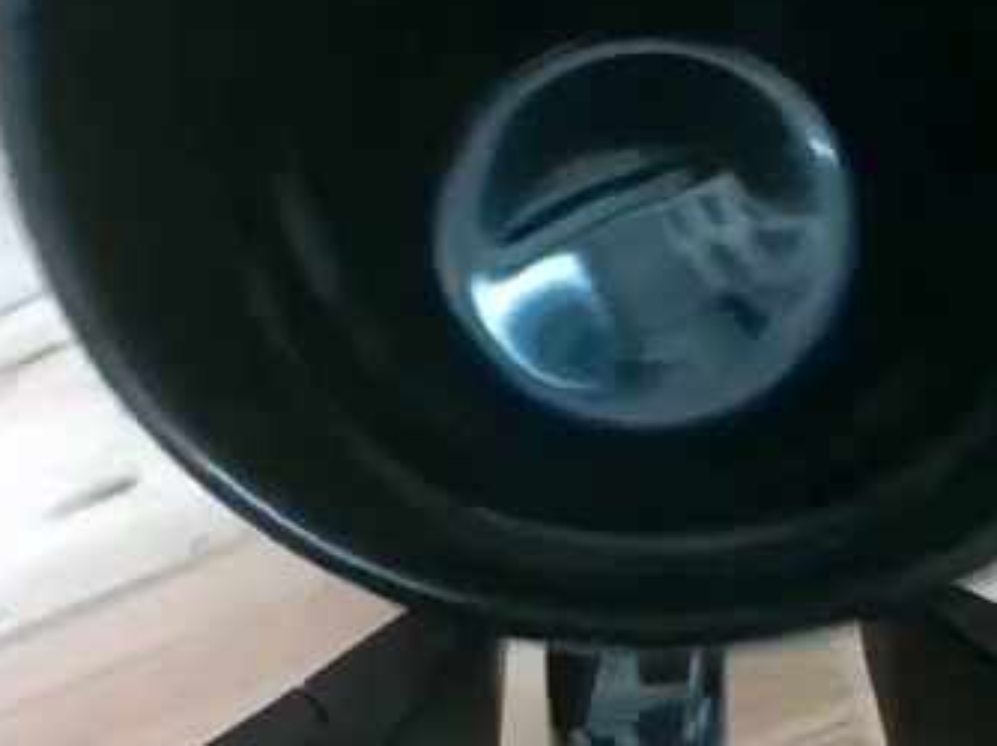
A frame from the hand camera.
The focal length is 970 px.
Gripper-view vertical move to the black mug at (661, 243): up
the black mug range from camera: 15.0 cm
